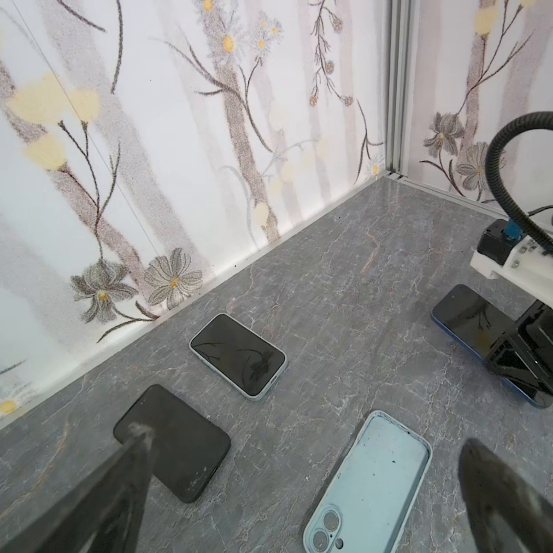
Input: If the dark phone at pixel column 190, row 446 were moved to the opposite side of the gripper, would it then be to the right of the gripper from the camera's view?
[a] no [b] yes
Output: [b]
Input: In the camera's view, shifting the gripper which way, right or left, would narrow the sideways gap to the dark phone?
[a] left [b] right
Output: [a]
